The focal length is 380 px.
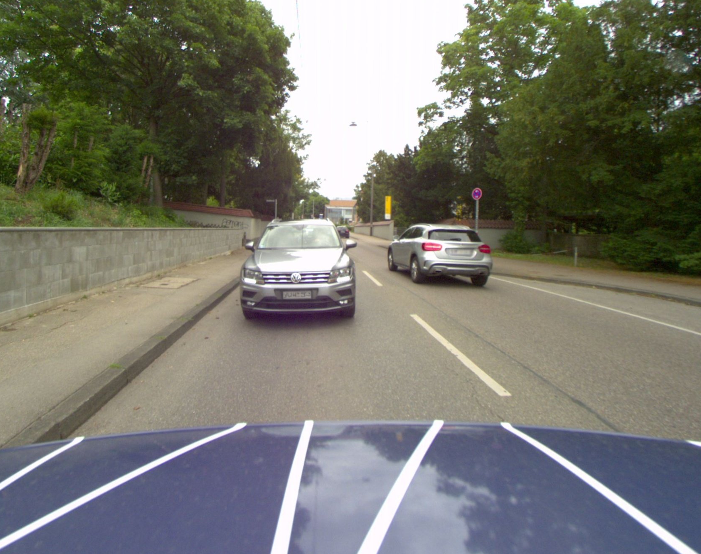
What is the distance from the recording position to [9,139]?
8370 millimetres

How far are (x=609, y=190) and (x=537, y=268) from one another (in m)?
3.89

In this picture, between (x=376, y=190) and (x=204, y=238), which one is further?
(x=376, y=190)

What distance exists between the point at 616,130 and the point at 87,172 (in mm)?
18448

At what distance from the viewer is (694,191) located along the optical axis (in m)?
12.9

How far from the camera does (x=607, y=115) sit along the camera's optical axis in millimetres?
13186

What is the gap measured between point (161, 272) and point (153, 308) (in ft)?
10.8

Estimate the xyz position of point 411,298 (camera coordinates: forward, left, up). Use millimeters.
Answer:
(8580, -1230, -420)

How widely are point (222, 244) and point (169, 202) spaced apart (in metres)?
8.40

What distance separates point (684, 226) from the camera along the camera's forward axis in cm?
1340

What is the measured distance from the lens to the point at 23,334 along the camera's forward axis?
15.4ft

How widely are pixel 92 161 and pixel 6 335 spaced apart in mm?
7282

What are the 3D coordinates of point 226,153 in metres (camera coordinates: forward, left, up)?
(19.65, 6.89, 6.70)

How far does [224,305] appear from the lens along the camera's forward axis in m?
7.85

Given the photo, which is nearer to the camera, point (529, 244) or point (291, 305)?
point (291, 305)

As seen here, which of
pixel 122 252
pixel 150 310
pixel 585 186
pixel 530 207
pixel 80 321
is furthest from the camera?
pixel 530 207

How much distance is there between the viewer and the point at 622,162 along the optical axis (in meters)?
14.4

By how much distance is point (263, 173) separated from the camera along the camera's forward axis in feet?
86.8

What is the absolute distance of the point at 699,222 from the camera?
13.2 meters

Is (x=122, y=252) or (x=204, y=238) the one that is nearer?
(x=122, y=252)

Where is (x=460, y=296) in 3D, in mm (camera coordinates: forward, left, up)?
(9057, -2384, -391)

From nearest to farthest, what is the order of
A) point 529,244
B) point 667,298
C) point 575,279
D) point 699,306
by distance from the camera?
point 699,306
point 667,298
point 575,279
point 529,244

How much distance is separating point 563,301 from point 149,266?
379 inches
